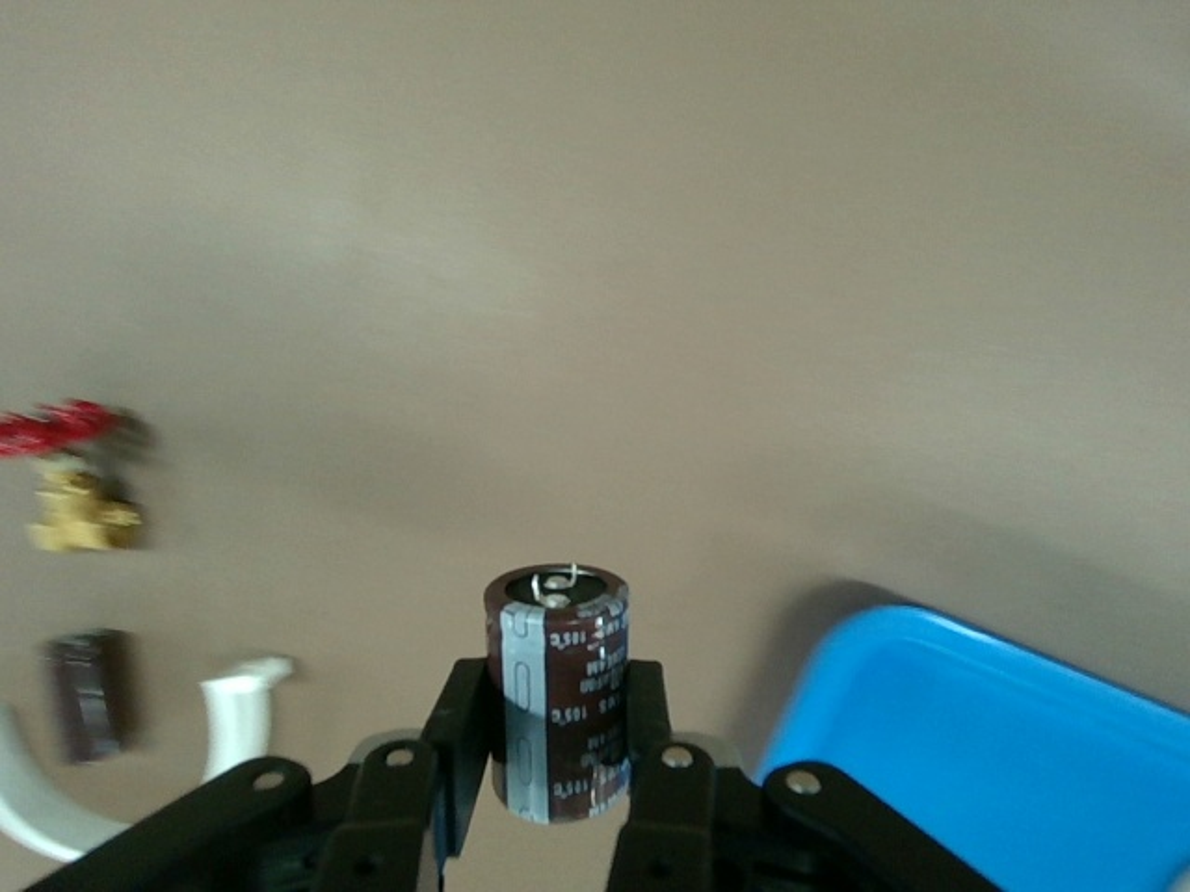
**Question:** Does the dark brown capacitor have a width larger than 0.01 m?
**Answer:** Yes

**Question:** Give the true size of the dark block along its longest axis.
**Answer:** 0.065 m

**Question:** Which is more close to camera, the dark brown capacitor or the dark block?
**Answer:** The dark brown capacitor

